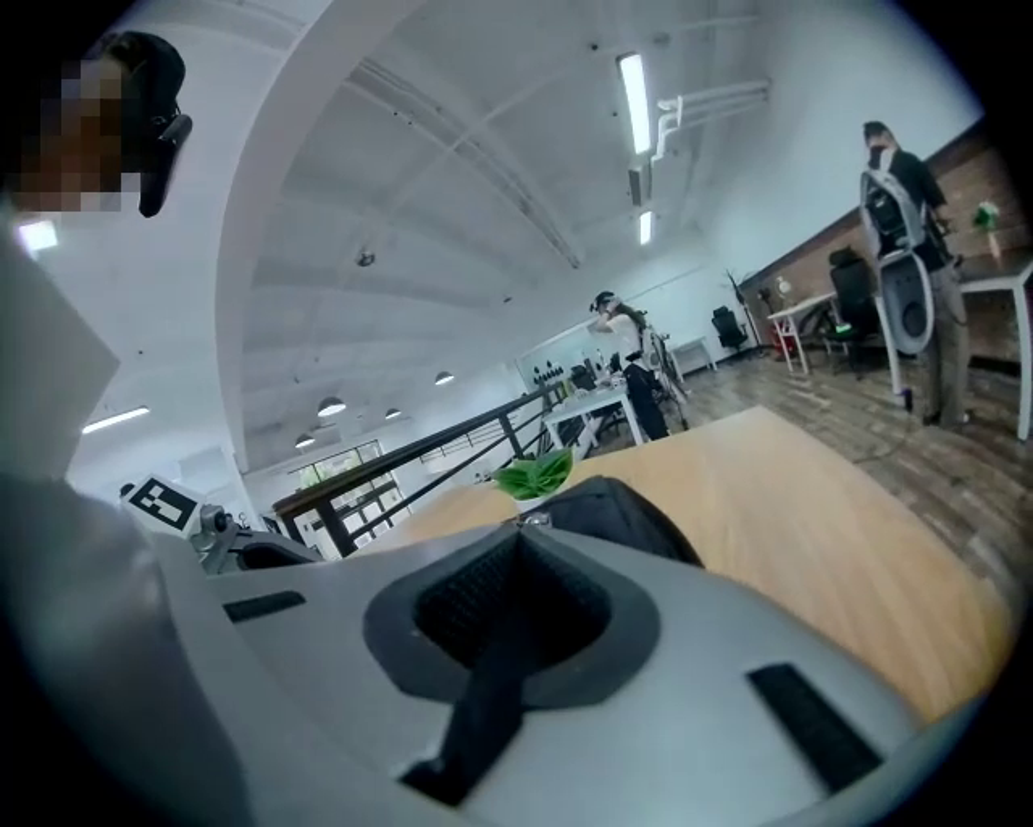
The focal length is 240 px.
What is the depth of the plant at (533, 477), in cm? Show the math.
Physical size ~ 13.6 cm
Edges: (497, 486), (571, 468)
Apparent size = sqrt((571 - 497)**2 + (486 - 468)**2) = 76 px
Distance = focal length * physical size / apparent size = 240 * 13.6 / 76 = 42.9 cm
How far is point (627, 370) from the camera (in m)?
2.11
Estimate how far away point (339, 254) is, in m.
2.41
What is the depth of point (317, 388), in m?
4.45
